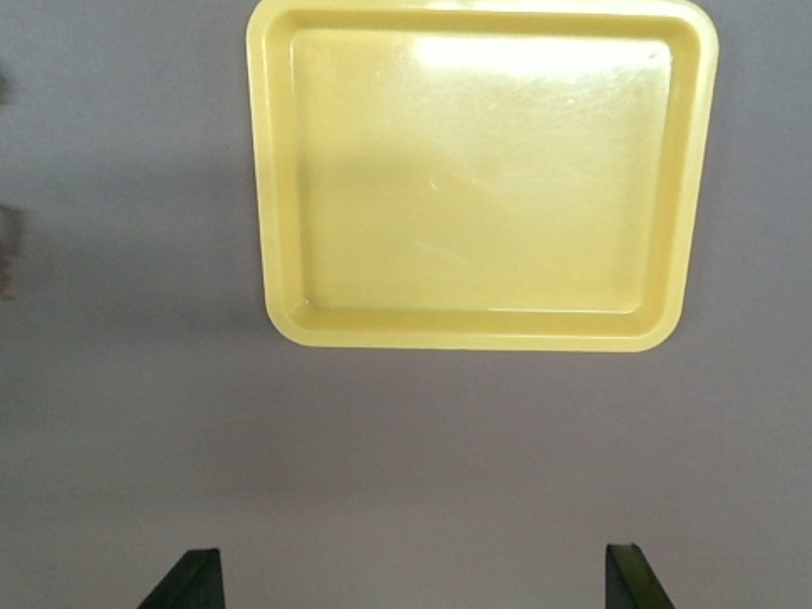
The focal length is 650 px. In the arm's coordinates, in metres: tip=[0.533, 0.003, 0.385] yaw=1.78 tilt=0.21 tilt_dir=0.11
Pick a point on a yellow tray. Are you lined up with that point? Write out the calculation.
Yellow tray: pixel (478, 160)
Spot straight below the gripper: (450, 244)
Offset right in the picture ≈ 0.023 m
Offset up in the picture ≈ 0.067 m
Picture right, in the arm's axes = (cos(yaw), sin(yaw)) = (cos(1.78), sin(1.78)) = (-0.208, 0.978)
Picture up, in the arm's axes = (-sin(yaw), cos(yaw)) = (-0.978, -0.208)
Move = offset right * picture right + offset up * picture up = 0.023 * (-0.208, 0.978) + 0.067 * (-0.978, -0.208) = (-0.070, 0.009) m
Goal = tip + move = (0.533, 0.003) + (-0.070, 0.009) = (0.463, 0.012) m
Length of the move = sqrt((-0.070)^2 + 0.009^2) = 0.071 m
Lined up (within 0.02 m)? 0.071 >= 0.02, so no
